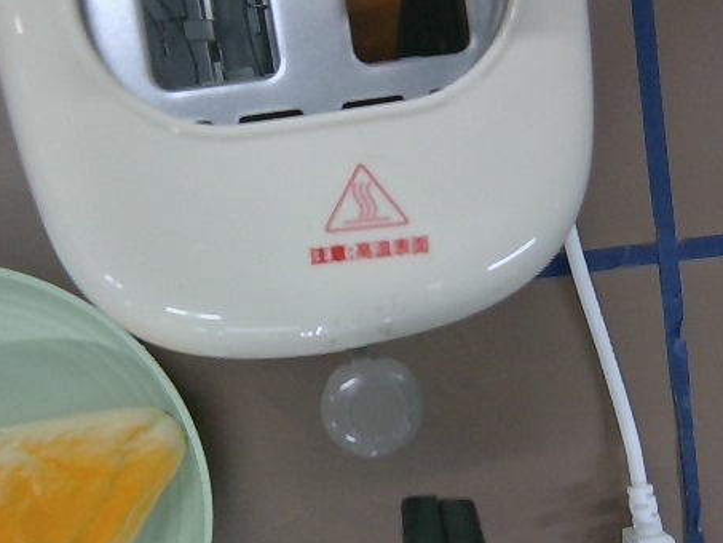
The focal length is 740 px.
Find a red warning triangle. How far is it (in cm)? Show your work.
Location: (367, 206)
Endpoints: (363, 164), (367, 228)
Size in pixels = sqrt((367 - 363)**2 + (228 - 164)**2) = 64 px
Physical size ~ 1.3 cm
Distance from the camera = focal length * physical size / size in pixels = 740 * 1.3 / 64 = 15.0 cm
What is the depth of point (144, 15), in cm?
15.2
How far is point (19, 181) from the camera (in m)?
0.292
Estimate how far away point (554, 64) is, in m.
0.160
